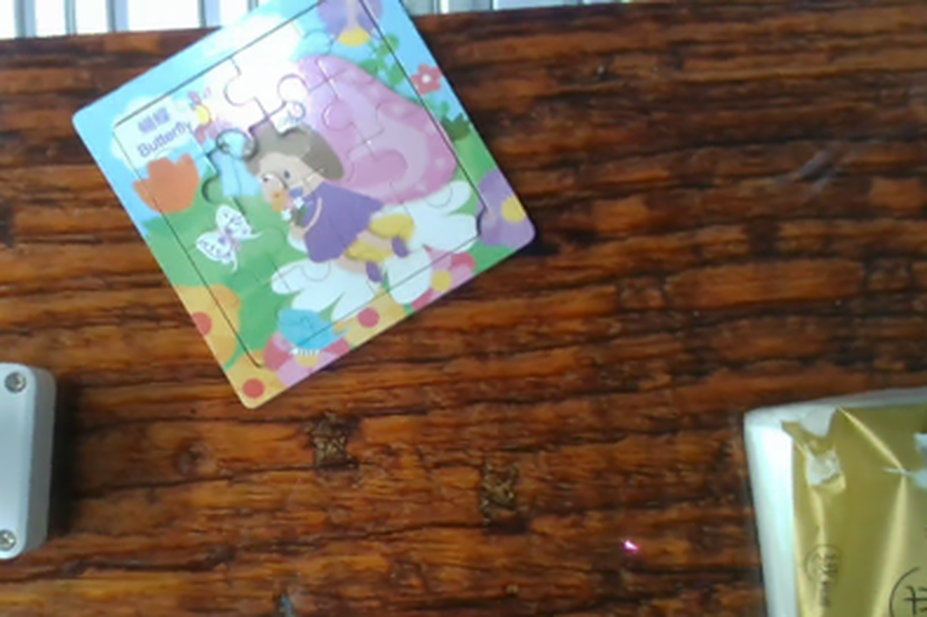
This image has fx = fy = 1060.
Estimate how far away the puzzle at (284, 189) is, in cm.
45.9
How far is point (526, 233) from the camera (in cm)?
46.3
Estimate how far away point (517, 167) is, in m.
0.465
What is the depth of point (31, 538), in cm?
39.7
